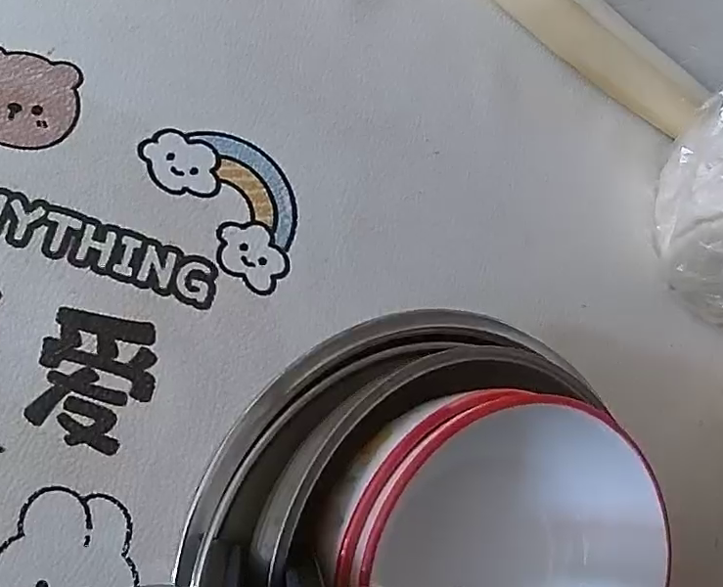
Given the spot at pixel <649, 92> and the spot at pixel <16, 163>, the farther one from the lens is the spot at pixel <649, 92>.
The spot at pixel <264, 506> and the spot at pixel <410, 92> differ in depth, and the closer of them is the spot at pixel <264, 506>.
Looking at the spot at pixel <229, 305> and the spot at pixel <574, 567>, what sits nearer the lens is the spot at pixel <574, 567>.
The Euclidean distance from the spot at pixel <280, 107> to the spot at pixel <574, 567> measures 16.4 centimetres.
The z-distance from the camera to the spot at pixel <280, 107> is 23.1 centimetres.
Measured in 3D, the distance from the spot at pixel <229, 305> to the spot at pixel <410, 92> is 10.7 centimetres.
